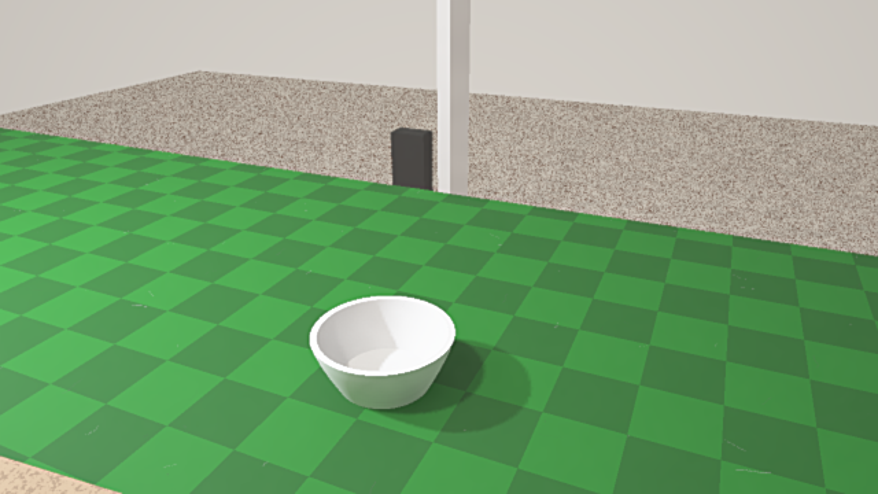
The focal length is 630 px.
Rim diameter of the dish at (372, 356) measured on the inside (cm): 8 cm
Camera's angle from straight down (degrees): 65 degrees
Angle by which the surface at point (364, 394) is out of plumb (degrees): 24 degrees
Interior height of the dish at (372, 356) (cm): 3 cm
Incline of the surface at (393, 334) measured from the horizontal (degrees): 65 degrees
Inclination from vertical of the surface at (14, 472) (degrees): 90 degrees
